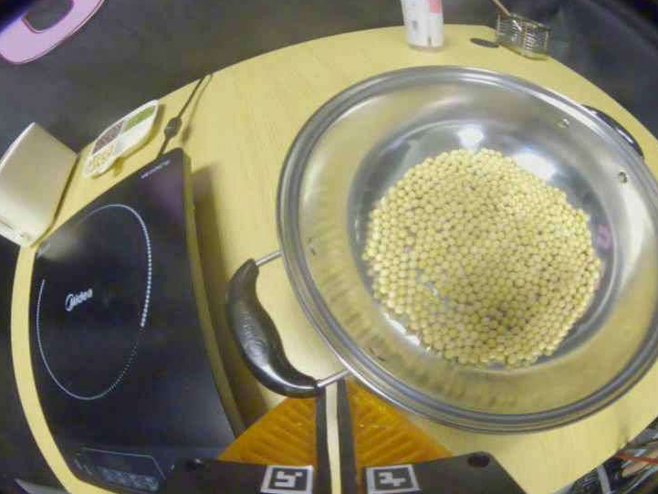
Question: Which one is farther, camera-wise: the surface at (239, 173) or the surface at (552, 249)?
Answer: surface at (239, 173)

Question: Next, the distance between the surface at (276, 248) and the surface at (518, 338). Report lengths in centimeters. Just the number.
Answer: 20

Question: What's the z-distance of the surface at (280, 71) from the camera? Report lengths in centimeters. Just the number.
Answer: 38

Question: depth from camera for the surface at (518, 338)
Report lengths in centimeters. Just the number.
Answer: 15

